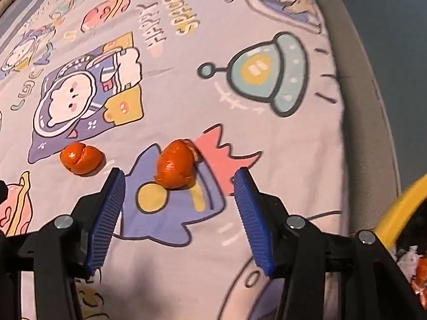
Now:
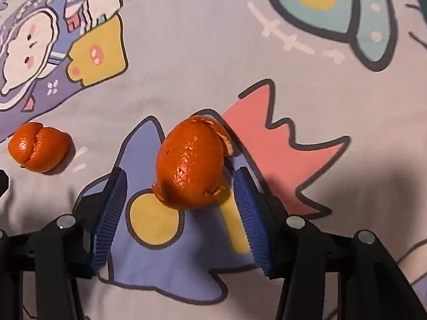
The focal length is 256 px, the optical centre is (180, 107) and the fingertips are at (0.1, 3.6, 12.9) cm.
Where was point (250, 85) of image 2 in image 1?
[210, 126]
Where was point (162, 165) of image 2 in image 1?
[159, 165]
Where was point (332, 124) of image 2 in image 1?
[253, 145]
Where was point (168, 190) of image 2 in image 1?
[161, 178]
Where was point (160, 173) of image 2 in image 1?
[158, 170]
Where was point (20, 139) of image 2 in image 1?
[70, 152]
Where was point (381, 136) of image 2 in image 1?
[282, 151]
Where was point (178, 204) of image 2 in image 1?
[166, 186]
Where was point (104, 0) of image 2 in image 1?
[129, 73]
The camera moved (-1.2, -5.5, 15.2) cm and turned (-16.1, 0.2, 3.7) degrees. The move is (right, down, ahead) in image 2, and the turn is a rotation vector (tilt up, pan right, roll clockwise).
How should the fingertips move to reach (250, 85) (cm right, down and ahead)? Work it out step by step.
Same point in image 1: (210, 126)
Lens distortion: small
Corrected for the turn = (210, 126) rotated by (16.1, -0.2, -3.7) degrees = (209, 51)
Parallax in x = 209 - 250 = -41 px
Pixels from centre = 209 - 180 = 29 px
Depth = (focal length * move right - pixels from centre * move ahead) / parallax = (256 * (-1.2) - 29 * 15.2) / (-41) = (-307.2 - 440.8) / (-41) = -748 / (-41) = 18.2 cm
Right of the camera ~ 5.2 cm
Down from the camera ~ -1.7 cm
From the fingertips = (right, down, depth) - fingertips = (5.2, -1.7, 18.2) - (0.1, 3.6, 12.9) = (5.1, -5.3, 5.3) cm
If I closed now, would that point be between the fingertips? no
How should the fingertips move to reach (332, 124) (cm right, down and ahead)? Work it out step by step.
Same point in image 1: (253, 145)
Lens distortion: too large to triangulate
Depth ~ 14.4 cm
Right of the camera ~ 9.9 cm
Down from the camera ~ 1.1 cm
From the fingertips = (right, down, depth) - fingertips = (9.9, 1.1, 14.4) - (0.1, 3.6, 12.9) = (9.8, -2.5, 1.5) cm
If I closed now, would that point be between the fingertips? no
